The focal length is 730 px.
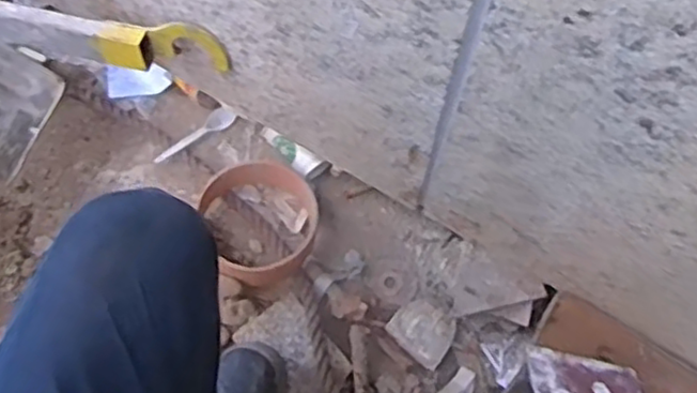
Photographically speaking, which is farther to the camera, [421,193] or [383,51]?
[421,193]

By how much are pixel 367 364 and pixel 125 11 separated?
0.54 m

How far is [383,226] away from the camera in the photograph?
1024mm

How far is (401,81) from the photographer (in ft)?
2.27

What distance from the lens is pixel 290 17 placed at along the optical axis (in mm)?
703

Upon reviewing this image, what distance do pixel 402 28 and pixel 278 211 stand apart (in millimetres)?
469

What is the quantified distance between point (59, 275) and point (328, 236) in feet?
1.79

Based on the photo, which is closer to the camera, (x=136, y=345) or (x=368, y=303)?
(x=136, y=345)

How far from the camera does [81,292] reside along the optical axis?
510mm

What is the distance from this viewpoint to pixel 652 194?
62.4 centimetres

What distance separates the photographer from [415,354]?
909mm

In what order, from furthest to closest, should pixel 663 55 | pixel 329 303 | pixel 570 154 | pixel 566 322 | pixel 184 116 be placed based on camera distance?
pixel 184 116 > pixel 329 303 > pixel 566 322 > pixel 570 154 > pixel 663 55

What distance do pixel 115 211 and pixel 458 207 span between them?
437 millimetres

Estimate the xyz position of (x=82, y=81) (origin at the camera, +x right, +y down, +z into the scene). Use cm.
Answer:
(-41.3, -17.8, 110.8)

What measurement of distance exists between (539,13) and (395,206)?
534 millimetres

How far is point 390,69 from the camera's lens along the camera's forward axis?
2.234 ft

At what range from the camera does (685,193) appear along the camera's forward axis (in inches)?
23.59

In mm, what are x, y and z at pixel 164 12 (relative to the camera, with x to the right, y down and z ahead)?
(-215, -215, 837)

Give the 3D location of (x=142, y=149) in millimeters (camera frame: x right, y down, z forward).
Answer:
(-304, -69, 1061)

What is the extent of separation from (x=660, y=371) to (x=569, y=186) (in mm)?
268

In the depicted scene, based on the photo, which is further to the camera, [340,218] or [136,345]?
[340,218]

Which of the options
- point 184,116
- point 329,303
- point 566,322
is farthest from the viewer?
point 184,116

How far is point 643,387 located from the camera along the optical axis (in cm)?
81.6
